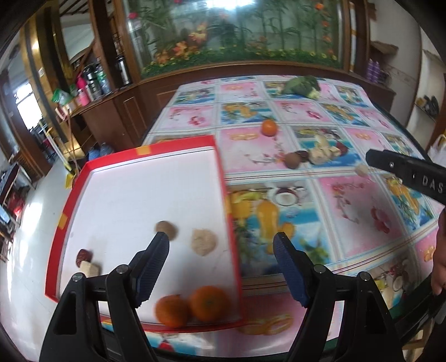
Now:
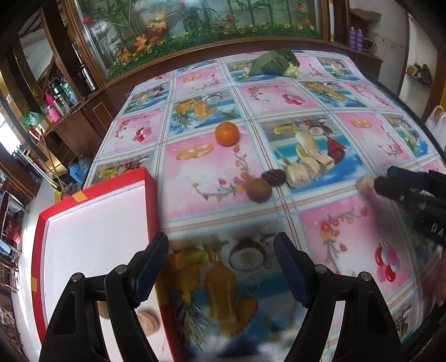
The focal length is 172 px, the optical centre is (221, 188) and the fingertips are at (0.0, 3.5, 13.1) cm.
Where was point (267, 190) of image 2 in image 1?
[298, 162]
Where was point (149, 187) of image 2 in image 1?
[216, 151]
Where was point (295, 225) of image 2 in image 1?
[315, 184]
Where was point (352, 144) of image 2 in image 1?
[354, 147]
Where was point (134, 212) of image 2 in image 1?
[199, 166]
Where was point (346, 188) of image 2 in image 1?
[348, 170]
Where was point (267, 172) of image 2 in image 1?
[297, 151]
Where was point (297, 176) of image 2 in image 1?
[317, 154]
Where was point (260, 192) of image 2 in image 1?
[294, 161]
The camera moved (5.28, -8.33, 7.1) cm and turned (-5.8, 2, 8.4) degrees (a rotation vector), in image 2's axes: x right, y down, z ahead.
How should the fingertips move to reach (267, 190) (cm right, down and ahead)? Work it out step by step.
In image 1: (298, 162)
Lens distortion: too large to triangulate
Depth by eye ≈ 16.3 cm
Right of the camera = (x − centre x) × depth ÷ focal length = (267 − 221) × 16.3 ÷ 172 = 4.4 cm
Down from the camera = (y − centre y) × depth ÷ focal length = (190 − 188) × 16.3 ÷ 172 = 0.2 cm
Offset = (right, down, depth) − fingertips = (4.4, 0.2, 16.3) − (0.0, 3.5, 13.1) = (4.4, -3.3, 3.2) cm
If I closed now, would that point be between the fingertips? no
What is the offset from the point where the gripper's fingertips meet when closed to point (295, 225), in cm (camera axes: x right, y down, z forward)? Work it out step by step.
In image 1: (315, 184)
Lens distortion: too large to triangulate
Depth by eye ≈ 15.2 cm
Right of the camera ≈ 7.1 cm
Down from the camera ≈ 3.6 cm
Offset = (right, down, depth) − fingertips = (7.1, 3.6, 15.2) − (0.0, 3.5, 13.1) = (7.1, 0.1, 2.1) cm
If I closed now, would that point be between the fingertips? no
